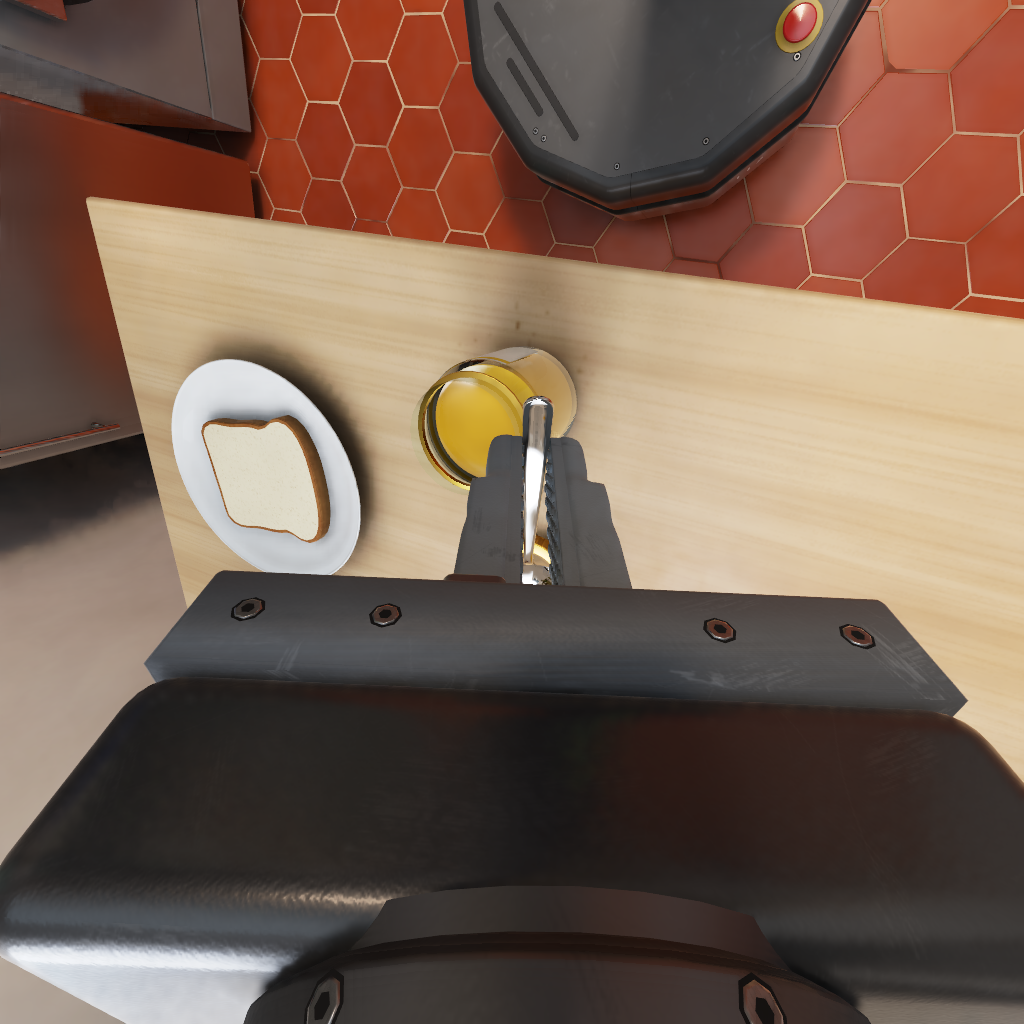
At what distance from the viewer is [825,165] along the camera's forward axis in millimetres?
773

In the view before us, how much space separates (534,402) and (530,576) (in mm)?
127

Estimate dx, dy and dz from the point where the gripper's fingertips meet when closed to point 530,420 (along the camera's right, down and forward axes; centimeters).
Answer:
(-0.2, -1.1, -1.5)

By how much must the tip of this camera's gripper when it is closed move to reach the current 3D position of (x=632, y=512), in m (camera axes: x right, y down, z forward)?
(0.073, 0.017, 0.156)

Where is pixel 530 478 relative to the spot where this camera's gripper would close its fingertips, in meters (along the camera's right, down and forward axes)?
(-0.001, 0.005, 0.006)

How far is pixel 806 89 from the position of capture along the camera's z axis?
566mm

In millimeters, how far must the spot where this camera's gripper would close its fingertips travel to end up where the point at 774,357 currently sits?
175

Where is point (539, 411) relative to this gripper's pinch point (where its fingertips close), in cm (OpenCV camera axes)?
(0.1, -1.3, -2.0)

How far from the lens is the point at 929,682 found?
0.214 ft

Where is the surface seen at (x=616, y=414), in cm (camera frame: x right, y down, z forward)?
(6.5, -6.1, 29.7)

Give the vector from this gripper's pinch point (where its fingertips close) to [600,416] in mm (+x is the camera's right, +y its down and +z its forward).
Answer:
(48, -43, 138)

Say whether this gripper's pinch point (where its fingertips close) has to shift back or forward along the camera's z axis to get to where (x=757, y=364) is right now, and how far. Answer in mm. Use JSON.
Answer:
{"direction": "forward", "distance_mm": 96}

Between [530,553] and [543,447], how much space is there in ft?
0.195

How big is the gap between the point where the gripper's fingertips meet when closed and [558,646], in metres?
0.102

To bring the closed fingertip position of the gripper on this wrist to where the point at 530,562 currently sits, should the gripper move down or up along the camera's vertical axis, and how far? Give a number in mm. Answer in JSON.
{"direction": "down", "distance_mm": 39}

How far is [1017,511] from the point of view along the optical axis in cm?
24.5

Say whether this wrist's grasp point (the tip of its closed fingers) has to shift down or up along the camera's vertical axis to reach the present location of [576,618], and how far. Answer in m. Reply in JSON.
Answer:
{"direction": "down", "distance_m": 0.033}

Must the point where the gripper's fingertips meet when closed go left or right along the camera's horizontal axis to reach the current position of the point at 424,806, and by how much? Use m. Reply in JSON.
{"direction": "left", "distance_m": 0.017}

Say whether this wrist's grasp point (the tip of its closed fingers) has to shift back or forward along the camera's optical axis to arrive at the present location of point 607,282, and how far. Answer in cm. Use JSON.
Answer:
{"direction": "forward", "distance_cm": 10.6}
